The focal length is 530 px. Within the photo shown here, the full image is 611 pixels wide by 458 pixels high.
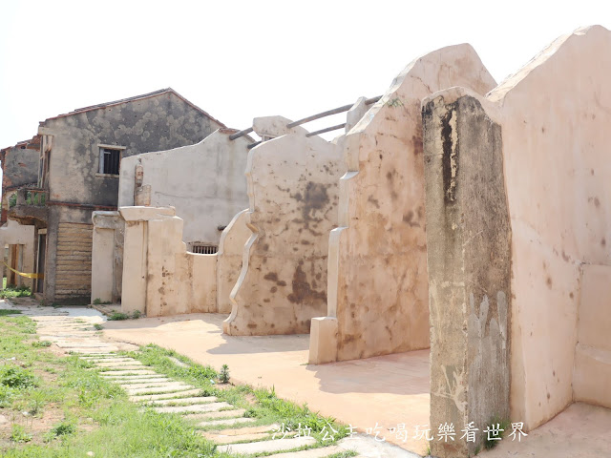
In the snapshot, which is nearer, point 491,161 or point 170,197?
point 491,161

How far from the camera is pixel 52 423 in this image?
407cm

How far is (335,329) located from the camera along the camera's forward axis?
6637mm

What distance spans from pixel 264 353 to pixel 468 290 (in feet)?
15.2

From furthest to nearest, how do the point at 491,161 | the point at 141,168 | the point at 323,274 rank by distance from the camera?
the point at 141,168 → the point at 323,274 → the point at 491,161

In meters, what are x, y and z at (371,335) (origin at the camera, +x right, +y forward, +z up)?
(0.87, 6.97, -1.40)

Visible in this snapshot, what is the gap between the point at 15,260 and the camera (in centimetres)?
2311

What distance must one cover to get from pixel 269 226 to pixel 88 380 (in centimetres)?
460

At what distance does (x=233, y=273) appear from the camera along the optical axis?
39.7 ft

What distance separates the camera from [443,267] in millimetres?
3508

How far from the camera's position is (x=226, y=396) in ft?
16.3

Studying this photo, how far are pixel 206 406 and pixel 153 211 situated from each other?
8.34 metres

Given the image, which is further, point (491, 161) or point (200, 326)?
point (200, 326)

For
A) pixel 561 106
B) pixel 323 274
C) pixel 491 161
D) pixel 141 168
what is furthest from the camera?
pixel 141 168

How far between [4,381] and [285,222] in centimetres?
537

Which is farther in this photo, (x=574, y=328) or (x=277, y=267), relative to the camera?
(x=277, y=267)

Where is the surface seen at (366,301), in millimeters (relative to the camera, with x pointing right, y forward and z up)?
(794, 6957, -957)

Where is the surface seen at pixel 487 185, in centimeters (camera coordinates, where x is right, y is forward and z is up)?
(123, 360, 29)

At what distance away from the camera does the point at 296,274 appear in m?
9.58

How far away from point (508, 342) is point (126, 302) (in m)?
10.1

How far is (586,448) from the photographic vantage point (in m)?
3.37

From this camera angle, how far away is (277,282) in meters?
9.43

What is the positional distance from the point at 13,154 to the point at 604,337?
2367cm
